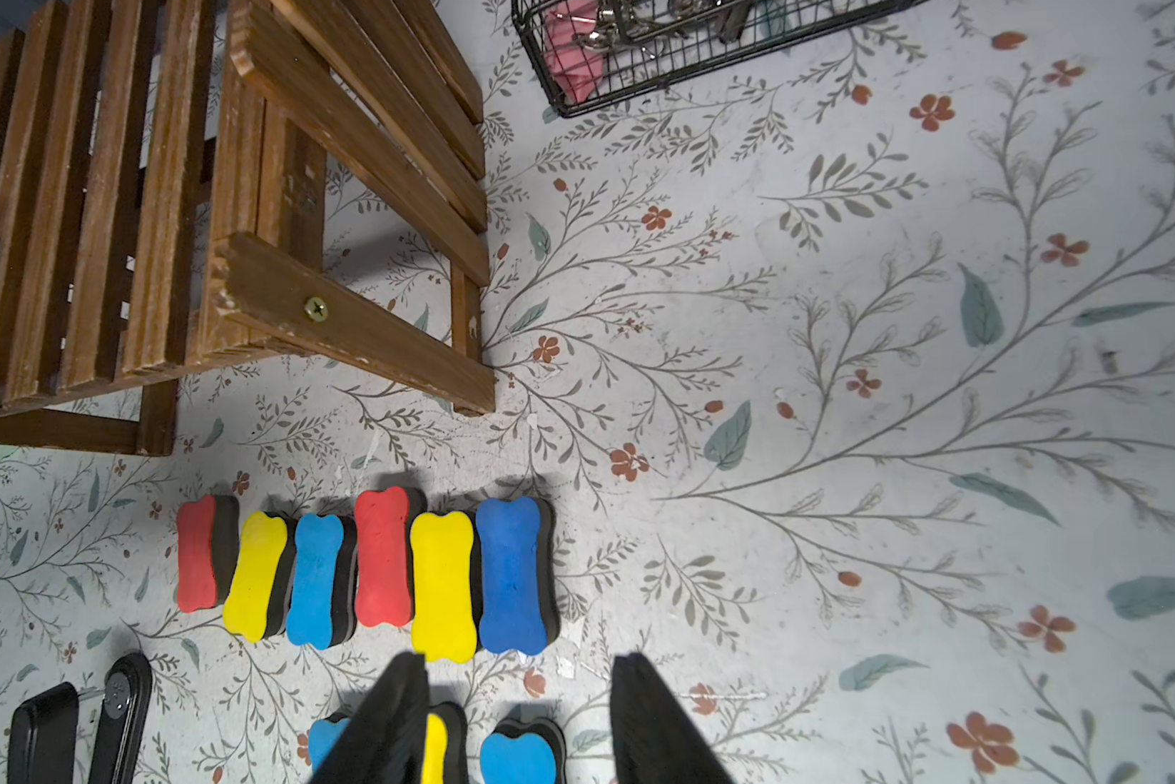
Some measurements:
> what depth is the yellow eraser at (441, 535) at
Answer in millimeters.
261 mm.
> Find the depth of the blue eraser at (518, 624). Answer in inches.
9.3 in.
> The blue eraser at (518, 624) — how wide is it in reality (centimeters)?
3.6 cm.
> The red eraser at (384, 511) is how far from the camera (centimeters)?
27.7 cm.
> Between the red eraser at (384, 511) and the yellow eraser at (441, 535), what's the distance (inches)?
1.6 in.
